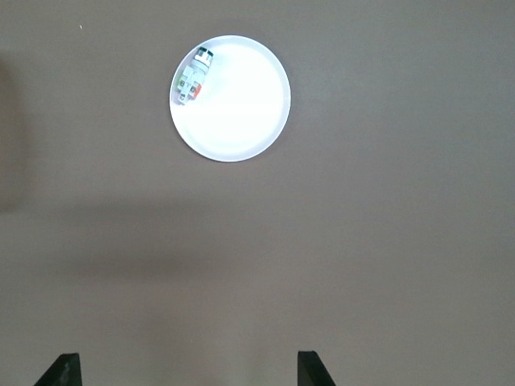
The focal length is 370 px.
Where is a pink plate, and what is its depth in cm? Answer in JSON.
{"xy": [239, 109], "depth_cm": 57.9}
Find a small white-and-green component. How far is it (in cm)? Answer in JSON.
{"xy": [193, 76], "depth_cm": 54.0}
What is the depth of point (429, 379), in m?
0.678
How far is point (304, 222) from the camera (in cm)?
62.0
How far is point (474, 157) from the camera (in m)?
0.589
